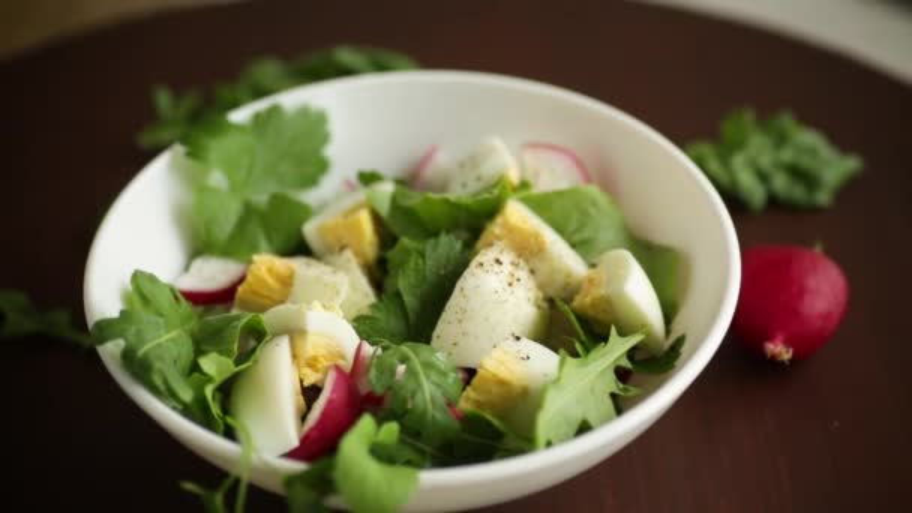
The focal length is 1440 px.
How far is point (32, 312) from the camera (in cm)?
46.2
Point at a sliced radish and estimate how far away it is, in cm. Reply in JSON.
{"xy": [329, 417], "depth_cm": 37.2}
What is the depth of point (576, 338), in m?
0.411
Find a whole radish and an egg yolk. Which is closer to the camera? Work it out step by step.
Whole radish: at (789, 300), depth ≈ 43.9 cm
Egg yolk: at (497, 384), depth ≈ 37.5 cm
Depths: 37.5 < 43.9
Closer: egg yolk
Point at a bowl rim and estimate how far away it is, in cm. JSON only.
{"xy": [470, 470], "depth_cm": 34.4}
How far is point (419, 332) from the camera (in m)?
0.413
